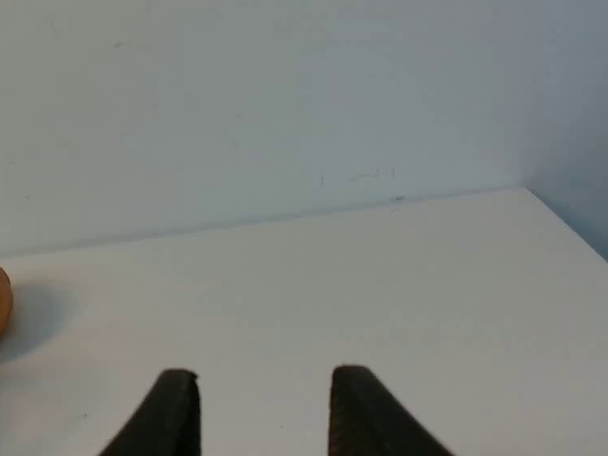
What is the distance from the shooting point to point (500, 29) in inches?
21.45

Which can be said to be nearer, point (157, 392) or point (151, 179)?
point (157, 392)

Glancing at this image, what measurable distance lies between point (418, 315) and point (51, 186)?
307 mm

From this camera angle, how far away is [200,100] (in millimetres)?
552

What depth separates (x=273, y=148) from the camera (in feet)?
1.90

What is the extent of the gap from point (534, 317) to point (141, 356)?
24.6 cm

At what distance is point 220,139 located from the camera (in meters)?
0.57

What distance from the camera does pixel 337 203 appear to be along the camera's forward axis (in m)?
0.61

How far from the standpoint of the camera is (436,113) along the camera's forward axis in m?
0.57

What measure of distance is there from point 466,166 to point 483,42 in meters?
0.10

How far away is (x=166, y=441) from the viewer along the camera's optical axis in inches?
3.51

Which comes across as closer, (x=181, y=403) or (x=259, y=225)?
(x=181, y=403)

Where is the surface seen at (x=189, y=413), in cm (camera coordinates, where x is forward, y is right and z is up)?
(9.9, -1.6, -2.6)

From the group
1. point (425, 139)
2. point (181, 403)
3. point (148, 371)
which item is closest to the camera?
point (181, 403)

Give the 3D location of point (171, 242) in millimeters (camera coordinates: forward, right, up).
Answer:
(588, -108, -12)

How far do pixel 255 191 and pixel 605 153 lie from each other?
27.7 cm

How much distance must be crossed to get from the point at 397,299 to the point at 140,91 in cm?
24.5

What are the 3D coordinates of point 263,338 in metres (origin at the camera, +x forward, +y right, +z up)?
(0.467, -0.026, -0.071)

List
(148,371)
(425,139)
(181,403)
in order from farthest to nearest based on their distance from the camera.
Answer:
(425,139) → (148,371) → (181,403)

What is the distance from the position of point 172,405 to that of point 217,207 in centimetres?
50.6

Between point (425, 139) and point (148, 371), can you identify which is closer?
point (148, 371)

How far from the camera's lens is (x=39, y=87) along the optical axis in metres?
0.53

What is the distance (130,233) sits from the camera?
0.60 m
